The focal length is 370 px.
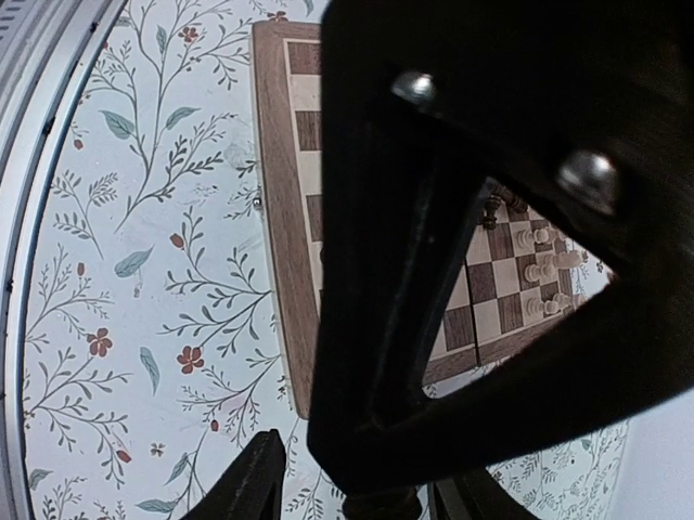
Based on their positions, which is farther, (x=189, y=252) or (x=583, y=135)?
(x=189, y=252)

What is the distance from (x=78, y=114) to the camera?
0.203 meters

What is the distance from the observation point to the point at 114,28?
0.214 meters

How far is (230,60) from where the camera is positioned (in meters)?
0.249

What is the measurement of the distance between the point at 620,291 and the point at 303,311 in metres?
0.207

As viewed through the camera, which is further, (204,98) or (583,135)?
(204,98)

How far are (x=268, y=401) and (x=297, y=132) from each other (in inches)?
7.22

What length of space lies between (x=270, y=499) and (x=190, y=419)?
17.0 cm

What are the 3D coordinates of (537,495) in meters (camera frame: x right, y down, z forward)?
(0.216, 0.272, 0.324)

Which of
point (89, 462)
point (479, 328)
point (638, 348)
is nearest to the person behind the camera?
point (638, 348)

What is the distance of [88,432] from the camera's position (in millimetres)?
186

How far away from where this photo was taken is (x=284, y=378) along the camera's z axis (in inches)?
9.51

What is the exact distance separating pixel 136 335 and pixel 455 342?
22.6cm

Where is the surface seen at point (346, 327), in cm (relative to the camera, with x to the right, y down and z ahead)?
(0.0, 1.1, 5.6)

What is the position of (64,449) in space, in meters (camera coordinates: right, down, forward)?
(-0.193, 0.130, 0.176)

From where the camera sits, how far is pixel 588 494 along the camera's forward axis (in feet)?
1.194

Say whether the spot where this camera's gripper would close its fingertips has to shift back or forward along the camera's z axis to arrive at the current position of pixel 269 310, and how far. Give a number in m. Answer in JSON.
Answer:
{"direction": "forward", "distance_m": 0.150}

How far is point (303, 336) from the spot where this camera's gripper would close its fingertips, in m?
0.135

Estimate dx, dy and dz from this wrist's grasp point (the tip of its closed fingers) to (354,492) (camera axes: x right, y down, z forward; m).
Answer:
(0.000, -0.011, -0.037)

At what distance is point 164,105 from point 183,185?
64mm

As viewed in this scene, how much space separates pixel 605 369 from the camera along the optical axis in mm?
31

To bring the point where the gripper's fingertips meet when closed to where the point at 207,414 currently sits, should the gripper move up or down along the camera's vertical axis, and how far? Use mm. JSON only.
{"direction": "down", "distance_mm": 52}

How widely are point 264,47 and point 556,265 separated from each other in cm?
30.7

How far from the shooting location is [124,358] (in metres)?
0.203

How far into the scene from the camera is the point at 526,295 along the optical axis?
30.0 centimetres

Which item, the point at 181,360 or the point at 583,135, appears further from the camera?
the point at 181,360

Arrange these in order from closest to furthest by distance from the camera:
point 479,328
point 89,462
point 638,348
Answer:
point 638,348 < point 89,462 < point 479,328
